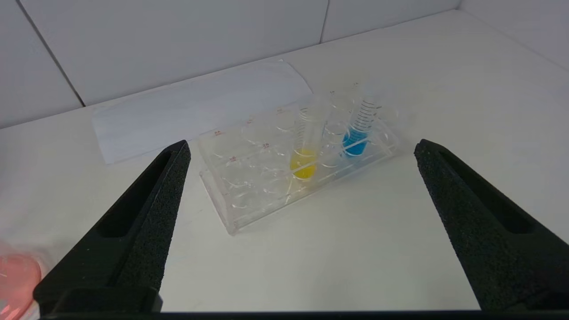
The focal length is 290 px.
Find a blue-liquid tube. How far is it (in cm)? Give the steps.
Pixel: (364, 112)
Edge pixels: (350, 118), (372, 125)
Size in the image = sqrt((372 - 350)**2 + (125 - 118)**2) = 23 px
Real size ~ 2.3 cm
Depth = focal length * real size / size in the image = 290 * 2.3 / 23 = 29.0 cm
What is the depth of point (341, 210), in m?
0.34
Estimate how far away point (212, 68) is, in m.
0.46
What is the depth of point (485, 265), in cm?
7.8
